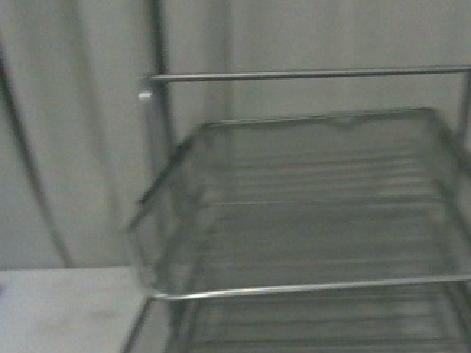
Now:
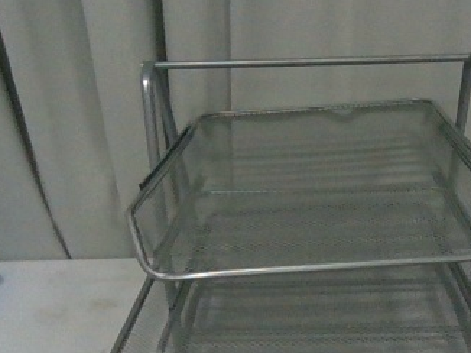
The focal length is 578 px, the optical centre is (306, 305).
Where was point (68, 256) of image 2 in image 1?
[68, 265]
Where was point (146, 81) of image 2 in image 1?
[145, 94]
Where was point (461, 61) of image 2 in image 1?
[463, 72]
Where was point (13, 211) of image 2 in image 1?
[13, 221]
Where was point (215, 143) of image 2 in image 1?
[217, 154]
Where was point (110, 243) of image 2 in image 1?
[110, 252]
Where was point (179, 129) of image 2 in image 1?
[180, 139]
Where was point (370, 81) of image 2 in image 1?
[372, 89]
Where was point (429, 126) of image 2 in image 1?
[432, 135]
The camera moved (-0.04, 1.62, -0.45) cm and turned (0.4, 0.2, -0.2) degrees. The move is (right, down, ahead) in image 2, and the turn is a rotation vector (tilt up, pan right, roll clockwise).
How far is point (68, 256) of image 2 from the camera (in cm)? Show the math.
Match in image 1: (68, 265)
Lens distortion: small
Corrected for the turn = (68, 265) rotated by (-0.4, -0.2, 0.2) degrees = (66, 268)
Parallax in y = 268 - 256 = 12 px
Pixels from centre = 268 - 305 = -37 px
Depth = (focal length × move down - pixels from centre × move ahead) / parallax = (578 × 1.62 - (-37) × (-0.45)) / 12 = (936.36 - 16.65) / 12 = 919.71 / 12 = 76.6 cm
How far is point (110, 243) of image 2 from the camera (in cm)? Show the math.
Match in image 1: (110, 252)
Lens distortion: small
Corrected for the turn = (110, 252) rotated by (-0.4, -0.2, 0.2) degrees = (108, 255)
Parallax in y = 255 - 243 = 12 px
Pixels from centre = 255 - 305 = -50 px
Depth = (focal length × move down - pixels from centre × move ahead) / parallax = (578 × 1.62 - (-50) × (-0.45)) / 12 = (936.36 - 22.5) / 12 = 913.86 / 12 = 76.2 cm
